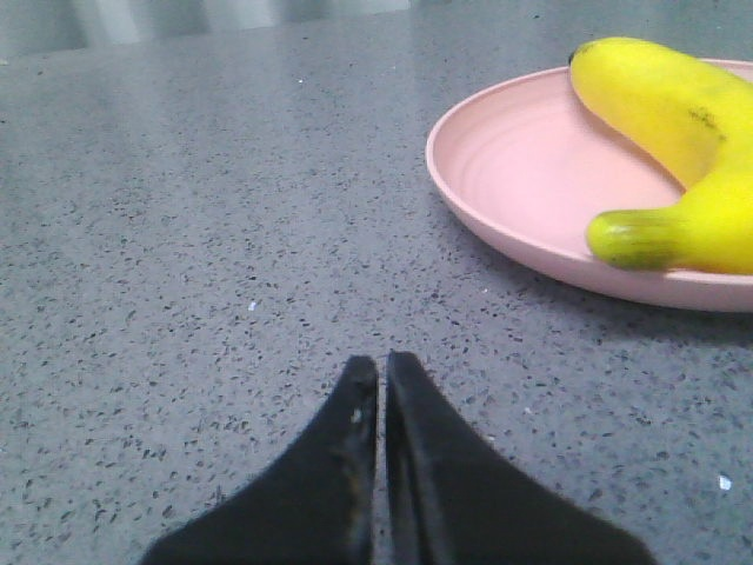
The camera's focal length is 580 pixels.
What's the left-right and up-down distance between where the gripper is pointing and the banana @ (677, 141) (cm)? 12.2 cm right and 3.4 cm up
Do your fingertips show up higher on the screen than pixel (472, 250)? no
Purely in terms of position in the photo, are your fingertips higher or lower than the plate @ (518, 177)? lower
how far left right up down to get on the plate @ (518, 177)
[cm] 7.0 cm right and 1.1 cm up
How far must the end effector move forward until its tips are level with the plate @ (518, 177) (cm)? 17.5 cm
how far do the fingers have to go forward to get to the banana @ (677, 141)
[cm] 13.6 cm
